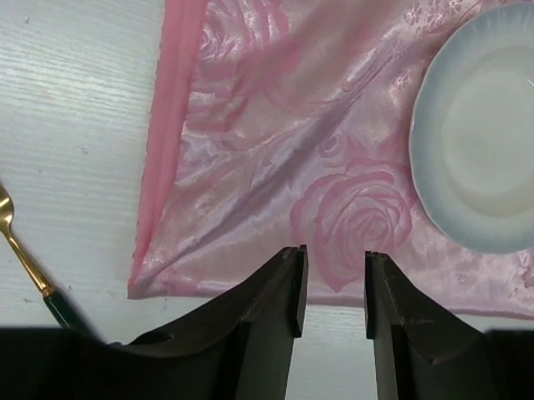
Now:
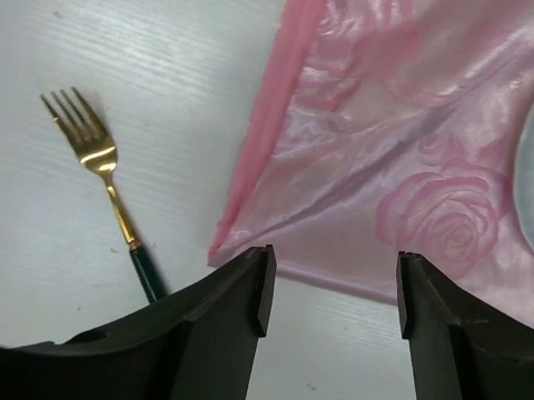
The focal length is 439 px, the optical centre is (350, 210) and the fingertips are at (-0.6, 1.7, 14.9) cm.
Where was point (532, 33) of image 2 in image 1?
[405, 32]
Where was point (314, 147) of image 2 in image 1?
[213, 168]
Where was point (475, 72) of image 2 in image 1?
[356, 75]
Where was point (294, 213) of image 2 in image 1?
[203, 235]
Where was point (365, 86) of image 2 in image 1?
[252, 102]
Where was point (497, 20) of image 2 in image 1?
[369, 24]
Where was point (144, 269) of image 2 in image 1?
[63, 314]
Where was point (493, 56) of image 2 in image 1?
[371, 57]
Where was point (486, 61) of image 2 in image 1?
[365, 63]
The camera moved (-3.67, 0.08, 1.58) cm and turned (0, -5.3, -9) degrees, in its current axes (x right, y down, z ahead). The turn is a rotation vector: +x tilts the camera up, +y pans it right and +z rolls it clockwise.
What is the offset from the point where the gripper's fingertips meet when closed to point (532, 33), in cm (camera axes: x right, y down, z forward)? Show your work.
Match in image 1: (405, 32)
Lens distortion: small
With the camera's turn undone = (405, 32) rotated by (0, 5.3, 9) degrees = (475, 43)
Parallax in x = 475 − 532 = -57 px
Pixels from centre = 475 − 350 = 125 px
Depth = (focal length × move right − pixels from centre × move ahead) / parallax = (439 × (-3.67) − 125 × 1.58) / (-57) = (-1611.13 − 197.5) / (-57) = -1808.63 / (-57) = 31.7 cm
Right of the camera ≈ 13.3 cm
Down from the camera ≈ -13.0 cm
From the fingertips = (right, down, depth) − fingertips = (13.3, -13.0, 31.7) − (-0.6, 1.7, 14.9) = (13.9, -14.7, 16.8) cm
Is that point where the fingertips would close? no
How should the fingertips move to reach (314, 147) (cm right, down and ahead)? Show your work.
Match in image 1: (213, 168)
Lens distortion: small
With the camera's turn undone = (213, 168) rotated by (0, 5.3, 9) degrees = (264, 152)
Parallax in x = 264 − 314 = -50 px
Pixels from centre = 264 − 350 = -86 px
Depth = (focal length × move right − pixels from centre × move ahead) / parallax = (439 × (-3.67) − (-86) × 1.58) / (-50) = (-1611.13 − (-135.88)) / (-50) = -1475.25 / (-50) = 29.5 cm
Right of the camera = (x − centre x) × depth / focal length = (314 − 350) × 29.5 / 439 = -2.4 cm
Down from the camera = (y − centre y) × depth / focal length = (147 − 210) × 29.5 / 439 = -4.2 cm
From the fingertips = (right, down, depth) − fingertips = (-2.4, -4.2, 29.5) − (-0.6, 1.7, 14.9) = (-1.8, -5.9, 14.6) cm
Is that point where the fingertips would close? no
